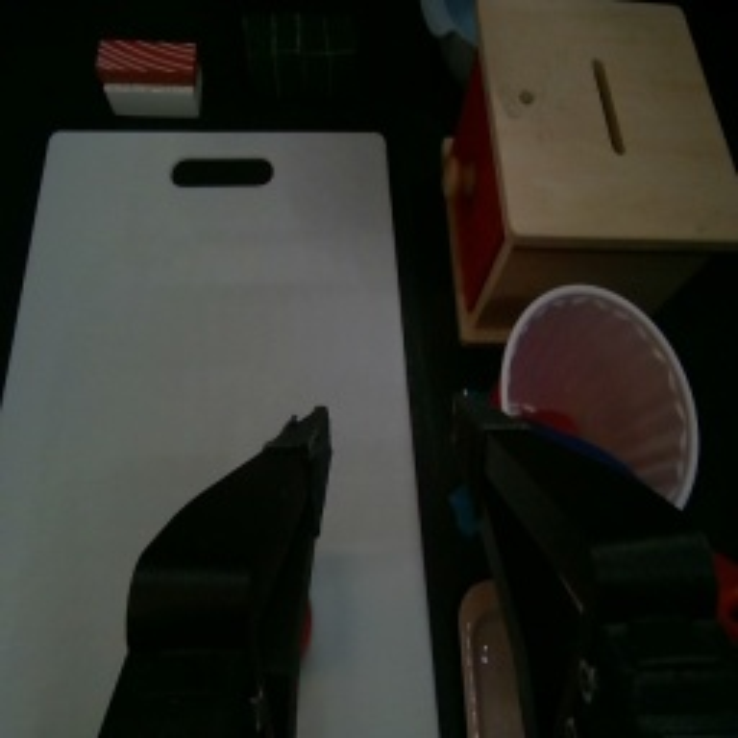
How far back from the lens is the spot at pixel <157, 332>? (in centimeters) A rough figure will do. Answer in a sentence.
The estimated depth of the spot at pixel <157, 332> from the camera is 30 cm.
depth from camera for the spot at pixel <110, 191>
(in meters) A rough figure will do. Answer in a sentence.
From the viewpoint of this photo, the spot at pixel <110, 191> is 0.33 m away.
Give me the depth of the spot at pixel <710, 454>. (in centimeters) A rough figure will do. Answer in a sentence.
The camera is separated from the spot at pixel <710, 454> by 31 cm.
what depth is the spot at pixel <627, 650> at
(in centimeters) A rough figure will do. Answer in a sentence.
The spot at pixel <627, 650> is at a depth of 7 cm.
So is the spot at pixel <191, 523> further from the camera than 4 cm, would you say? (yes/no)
Yes
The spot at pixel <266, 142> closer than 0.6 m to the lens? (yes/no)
Yes
